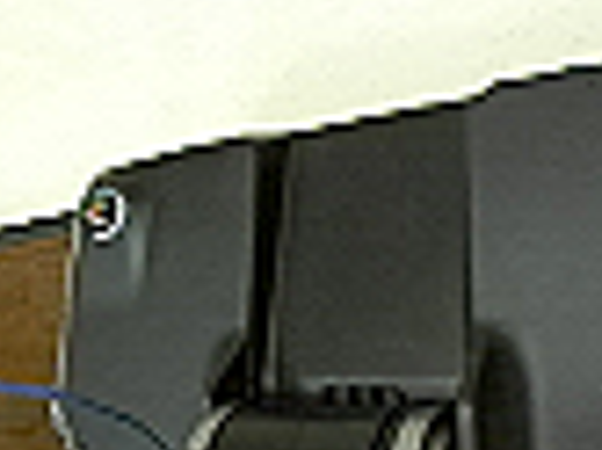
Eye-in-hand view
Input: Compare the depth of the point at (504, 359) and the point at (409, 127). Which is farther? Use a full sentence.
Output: Between the point at (504, 359) and the point at (409, 127), the greater distance from the camera belongs to the point at (409, 127).
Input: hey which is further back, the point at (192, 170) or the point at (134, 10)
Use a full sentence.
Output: Out of the point at (192, 170) and the point at (134, 10), the one further from the camera is the point at (134, 10).
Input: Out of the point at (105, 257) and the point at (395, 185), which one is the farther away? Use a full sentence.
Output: Between the point at (105, 257) and the point at (395, 185), the object deeper in the scene is the point at (105, 257).
